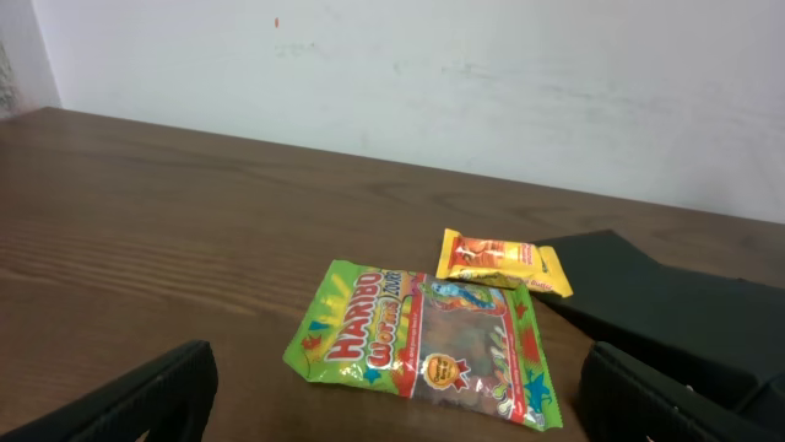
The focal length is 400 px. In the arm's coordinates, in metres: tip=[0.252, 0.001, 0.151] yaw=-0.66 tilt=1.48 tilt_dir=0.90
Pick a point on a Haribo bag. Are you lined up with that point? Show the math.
Haribo bag: pixel (422, 338)
Spot straight below the gripper: below the image
Offset right in the image: about 0.044 m
Offset up in the image: about 0.143 m
Image right, in the arm's axes = (cos(yaw), sin(yaw)) = (cos(-0.66), sin(-0.66)) = (0.790, -0.613)
Image up, in the arm's axes = (-sin(yaw), cos(yaw)) = (0.613, 0.790)
Move = offset right * image right + offset up * image up = 0.044 * (0.790, -0.613) + 0.143 * (0.613, 0.790) = (0.122, 0.086) m
Target = tip + move = (0.252, 0.001) + (0.122, 0.086) = (0.374, 0.087) m
Distance to move = sqrt(0.122^2 + 0.086^2) = 0.149 m
Lined up (within 0.02 m)? 0.149 >= 0.02, so no
